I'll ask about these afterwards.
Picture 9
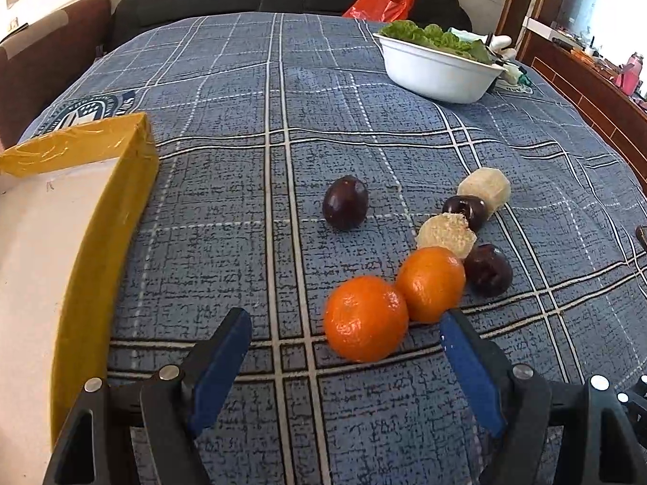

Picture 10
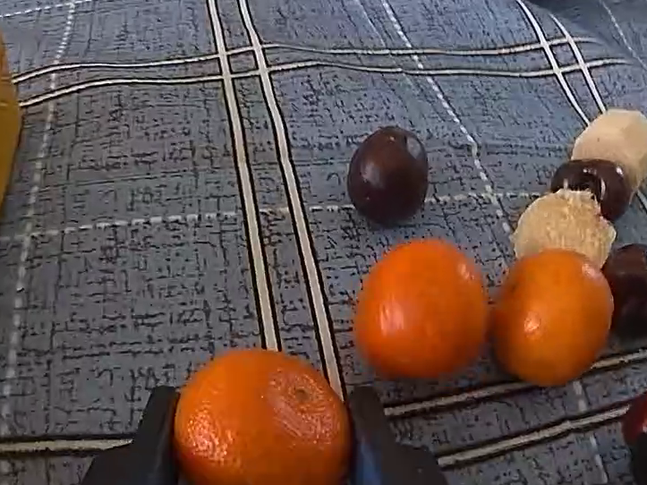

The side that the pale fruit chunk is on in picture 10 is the right.
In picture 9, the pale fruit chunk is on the right.
